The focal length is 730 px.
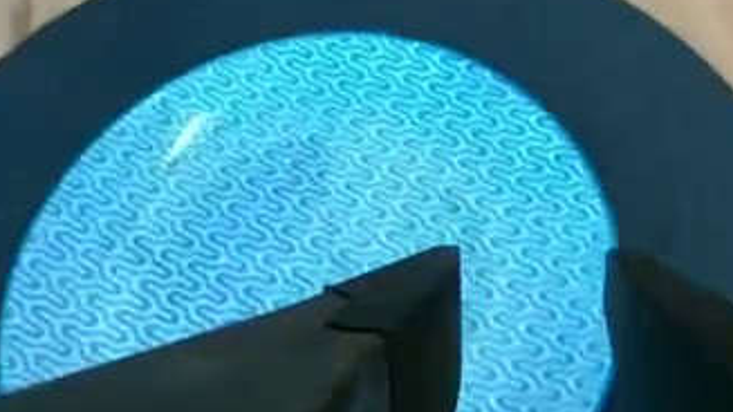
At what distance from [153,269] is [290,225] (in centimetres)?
5.1

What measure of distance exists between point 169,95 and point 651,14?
221 mm

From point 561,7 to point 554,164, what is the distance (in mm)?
100

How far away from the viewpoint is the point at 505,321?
24.9 cm

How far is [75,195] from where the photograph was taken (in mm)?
293

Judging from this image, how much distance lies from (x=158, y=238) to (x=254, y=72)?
0.079 metres

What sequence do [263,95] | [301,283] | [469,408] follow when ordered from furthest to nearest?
[263,95]
[301,283]
[469,408]

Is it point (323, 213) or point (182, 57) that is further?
point (182, 57)

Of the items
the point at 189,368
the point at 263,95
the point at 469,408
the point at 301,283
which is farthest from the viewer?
the point at 263,95

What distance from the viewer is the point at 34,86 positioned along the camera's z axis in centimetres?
34.7

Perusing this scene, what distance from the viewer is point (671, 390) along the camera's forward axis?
7.8 centimetres

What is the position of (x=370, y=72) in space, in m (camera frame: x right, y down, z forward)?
(0.003, -0.056, 0.306)

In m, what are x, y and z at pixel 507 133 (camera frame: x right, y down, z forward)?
(0.056, -0.029, 0.281)

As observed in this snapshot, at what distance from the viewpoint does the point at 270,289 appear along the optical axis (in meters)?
0.270

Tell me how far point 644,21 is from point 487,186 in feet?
0.407

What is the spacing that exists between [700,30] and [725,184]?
8.7 cm

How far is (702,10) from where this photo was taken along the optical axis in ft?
1.066

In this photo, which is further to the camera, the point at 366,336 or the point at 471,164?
the point at 471,164

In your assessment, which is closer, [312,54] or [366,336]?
[366,336]

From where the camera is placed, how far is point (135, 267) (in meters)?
0.280

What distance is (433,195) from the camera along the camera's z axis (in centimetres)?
27.8

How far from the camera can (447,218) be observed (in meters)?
0.272

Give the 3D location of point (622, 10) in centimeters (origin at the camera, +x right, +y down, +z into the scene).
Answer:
(12.1, -9.2, 32.6)
